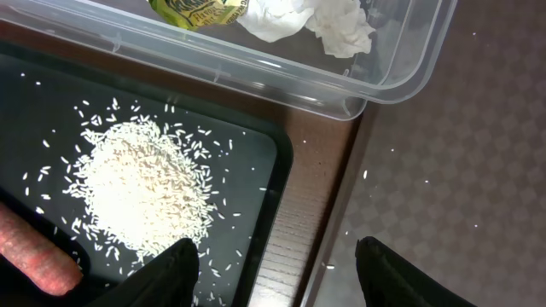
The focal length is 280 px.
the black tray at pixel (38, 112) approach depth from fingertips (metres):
0.147
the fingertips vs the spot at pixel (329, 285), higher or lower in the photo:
higher
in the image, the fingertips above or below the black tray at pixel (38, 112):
below
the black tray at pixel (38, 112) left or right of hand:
left
